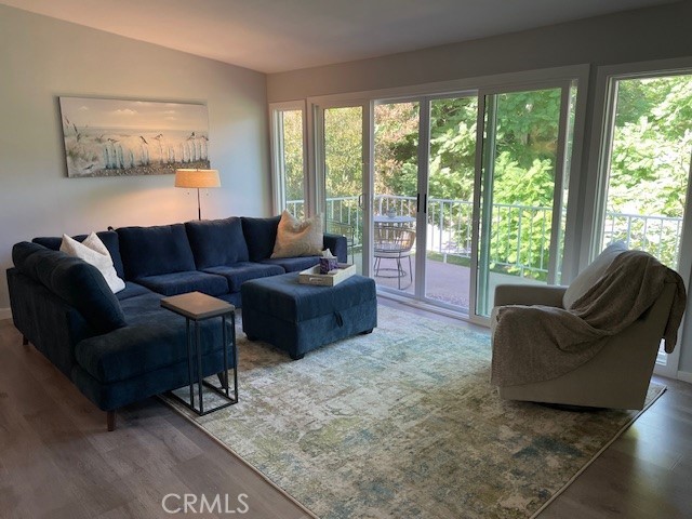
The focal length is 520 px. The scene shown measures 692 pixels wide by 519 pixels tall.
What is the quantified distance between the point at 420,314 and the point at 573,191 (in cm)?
174

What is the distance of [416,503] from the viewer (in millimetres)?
2242

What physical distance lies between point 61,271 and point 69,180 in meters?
2.45

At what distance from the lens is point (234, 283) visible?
4.64 meters

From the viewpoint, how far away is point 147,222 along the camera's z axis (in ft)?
18.3

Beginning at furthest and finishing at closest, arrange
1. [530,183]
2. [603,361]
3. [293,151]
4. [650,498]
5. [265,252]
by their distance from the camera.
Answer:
[293,151] > [265,252] > [530,183] > [603,361] > [650,498]

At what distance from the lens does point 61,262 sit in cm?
304

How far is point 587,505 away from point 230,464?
1.62 meters

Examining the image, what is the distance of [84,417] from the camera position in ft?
9.81

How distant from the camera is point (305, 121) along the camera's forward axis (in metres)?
5.93

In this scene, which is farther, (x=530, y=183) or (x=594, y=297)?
(x=530, y=183)

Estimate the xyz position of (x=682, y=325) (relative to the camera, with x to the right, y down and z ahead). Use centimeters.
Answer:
(219, 43, 341)

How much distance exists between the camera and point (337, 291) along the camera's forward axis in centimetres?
392

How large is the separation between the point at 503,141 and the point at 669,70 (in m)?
1.23

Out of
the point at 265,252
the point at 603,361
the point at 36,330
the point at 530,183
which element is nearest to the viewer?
the point at 603,361

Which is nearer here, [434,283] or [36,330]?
[36,330]

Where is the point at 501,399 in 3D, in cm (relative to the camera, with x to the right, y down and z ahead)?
(93, 84, 315)

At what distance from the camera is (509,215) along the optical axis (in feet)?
14.1

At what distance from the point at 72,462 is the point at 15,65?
367 cm

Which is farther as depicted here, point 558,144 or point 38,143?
point 38,143

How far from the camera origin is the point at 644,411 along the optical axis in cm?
304

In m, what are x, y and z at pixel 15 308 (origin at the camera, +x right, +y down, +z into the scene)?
(-2.47, 0.37, 3.92)

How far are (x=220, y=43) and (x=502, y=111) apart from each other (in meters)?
2.78
